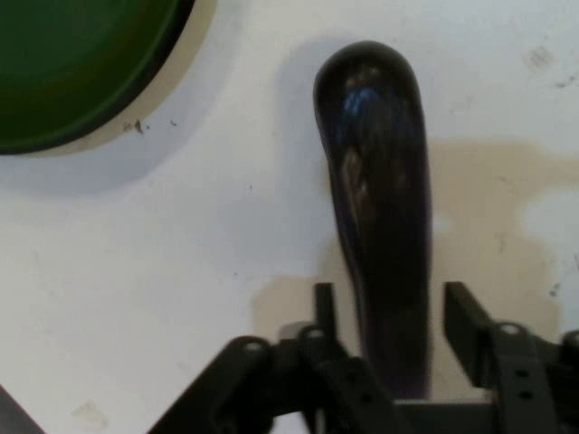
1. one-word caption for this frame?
Eggplant
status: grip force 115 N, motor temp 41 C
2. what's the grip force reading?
115 N
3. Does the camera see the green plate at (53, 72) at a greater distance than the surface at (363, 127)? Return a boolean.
true
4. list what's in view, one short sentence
A long dark eggplant-like object, part of a round green dish, black gripper fingers and a pale stained surface.
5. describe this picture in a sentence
A black gripper is positioned around the lower end of a glossy, dark, elongated object on a whitish surface, with a green dish at the upper left.
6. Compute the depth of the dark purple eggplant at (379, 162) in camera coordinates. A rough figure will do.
0.20 metres
